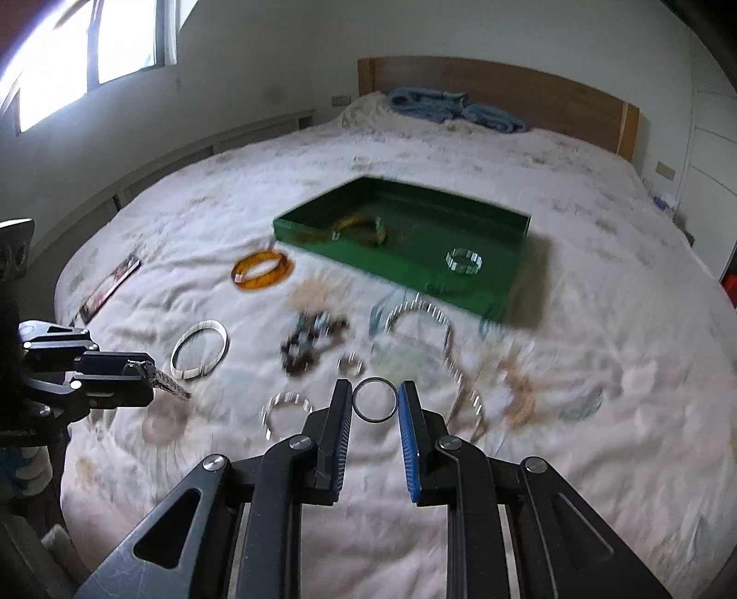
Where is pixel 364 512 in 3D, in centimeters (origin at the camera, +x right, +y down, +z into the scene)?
(-0.6, 12.1, 14.3)

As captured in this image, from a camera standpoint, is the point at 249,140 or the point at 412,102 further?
the point at 249,140

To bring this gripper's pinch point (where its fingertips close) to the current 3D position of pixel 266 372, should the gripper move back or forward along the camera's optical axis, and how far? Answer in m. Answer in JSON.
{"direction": "forward", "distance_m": 0.089}

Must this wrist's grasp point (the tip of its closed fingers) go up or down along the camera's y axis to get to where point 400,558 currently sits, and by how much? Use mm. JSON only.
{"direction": "down", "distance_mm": 107}

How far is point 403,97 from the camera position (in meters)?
1.192

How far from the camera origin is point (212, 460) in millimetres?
66

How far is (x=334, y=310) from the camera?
0.265 metres

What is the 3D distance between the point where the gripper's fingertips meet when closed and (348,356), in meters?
0.102

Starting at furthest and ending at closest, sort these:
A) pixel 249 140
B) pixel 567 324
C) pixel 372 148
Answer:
pixel 249 140
pixel 372 148
pixel 567 324

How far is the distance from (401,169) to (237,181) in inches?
16.67

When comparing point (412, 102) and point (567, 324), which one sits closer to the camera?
point (567, 324)

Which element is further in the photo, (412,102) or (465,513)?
(412,102)

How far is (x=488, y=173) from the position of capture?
0.607 metres

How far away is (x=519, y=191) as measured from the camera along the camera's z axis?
51.8 centimetres

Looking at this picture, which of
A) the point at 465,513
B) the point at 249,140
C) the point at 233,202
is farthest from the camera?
the point at 249,140

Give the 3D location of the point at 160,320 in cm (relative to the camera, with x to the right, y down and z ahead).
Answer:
(-25.7, 0.7, 27.0)

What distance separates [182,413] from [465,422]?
0.224 m

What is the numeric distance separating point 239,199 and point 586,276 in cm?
62.9

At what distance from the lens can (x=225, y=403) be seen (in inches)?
7.77

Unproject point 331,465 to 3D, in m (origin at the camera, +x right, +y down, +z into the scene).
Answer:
(-0.012, 0.043, 0.072)

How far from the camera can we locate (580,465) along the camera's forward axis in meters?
0.143

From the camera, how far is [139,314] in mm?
280

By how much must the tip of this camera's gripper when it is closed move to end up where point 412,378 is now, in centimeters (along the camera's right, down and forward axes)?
(2.7, 1.2, 8.2)

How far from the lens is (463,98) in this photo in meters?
1.115

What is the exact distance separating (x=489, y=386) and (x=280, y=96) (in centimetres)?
217.3

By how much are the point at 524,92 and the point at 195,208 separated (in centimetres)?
175.3

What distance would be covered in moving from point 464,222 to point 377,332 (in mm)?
251
